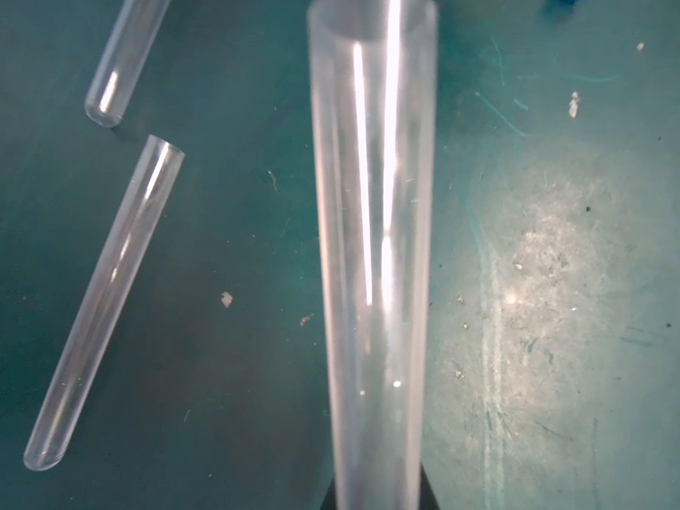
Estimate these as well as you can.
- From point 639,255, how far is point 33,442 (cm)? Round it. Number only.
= 29
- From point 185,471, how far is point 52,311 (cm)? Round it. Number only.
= 9
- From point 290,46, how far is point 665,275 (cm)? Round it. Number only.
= 20
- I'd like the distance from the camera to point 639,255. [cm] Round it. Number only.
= 14
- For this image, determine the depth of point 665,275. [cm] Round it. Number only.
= 14
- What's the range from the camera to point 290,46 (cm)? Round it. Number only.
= 17
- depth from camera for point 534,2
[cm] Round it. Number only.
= 16
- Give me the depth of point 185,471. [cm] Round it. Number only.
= 15
